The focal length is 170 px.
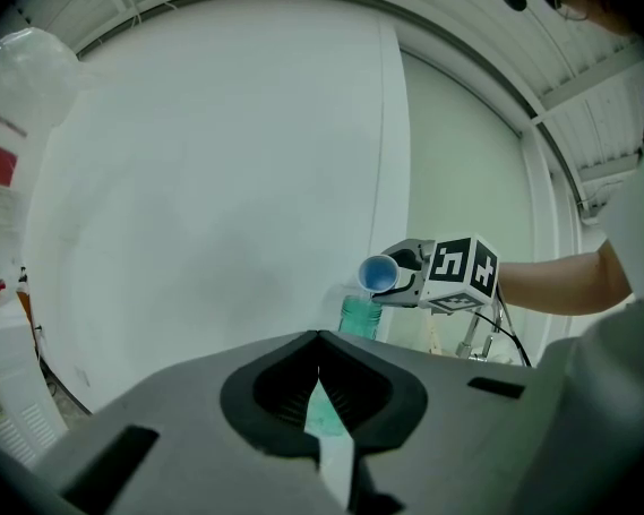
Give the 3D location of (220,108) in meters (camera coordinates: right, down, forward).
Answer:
(-0.281, -0.412, 0.329)

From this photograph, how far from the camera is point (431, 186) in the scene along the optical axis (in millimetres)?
618

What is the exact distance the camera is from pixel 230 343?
1.133 feet

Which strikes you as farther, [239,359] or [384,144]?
[384,144]

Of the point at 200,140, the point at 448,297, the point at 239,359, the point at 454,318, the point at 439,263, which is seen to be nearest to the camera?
the point at 239,359

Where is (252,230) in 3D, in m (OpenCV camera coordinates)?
(-0.150, -0.058, 0.352)

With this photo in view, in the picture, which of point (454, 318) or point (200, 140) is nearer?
point (200, 140)

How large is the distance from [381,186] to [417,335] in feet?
1.823

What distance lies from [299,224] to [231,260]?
0.169 m

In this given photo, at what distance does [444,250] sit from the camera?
0.190 m

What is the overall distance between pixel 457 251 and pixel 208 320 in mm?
472

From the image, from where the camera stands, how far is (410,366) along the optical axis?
0.066m

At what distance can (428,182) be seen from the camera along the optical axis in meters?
0.615

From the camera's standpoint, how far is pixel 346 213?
0.382 m

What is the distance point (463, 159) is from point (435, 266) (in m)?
0.916

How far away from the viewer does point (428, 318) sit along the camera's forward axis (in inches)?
15.77

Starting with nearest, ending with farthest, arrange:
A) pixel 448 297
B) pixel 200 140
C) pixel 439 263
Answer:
1. pixel 448 297
2. pixel 439 263
3. pixel 200 140

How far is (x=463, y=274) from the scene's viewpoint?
152 millimetres

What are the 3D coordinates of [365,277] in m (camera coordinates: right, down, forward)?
(0.079, 0.038, 0.309)

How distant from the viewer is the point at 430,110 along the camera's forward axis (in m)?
0.640

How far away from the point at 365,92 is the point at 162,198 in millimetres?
657

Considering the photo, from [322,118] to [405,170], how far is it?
265 millimetres

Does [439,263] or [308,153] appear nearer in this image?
[439,263]
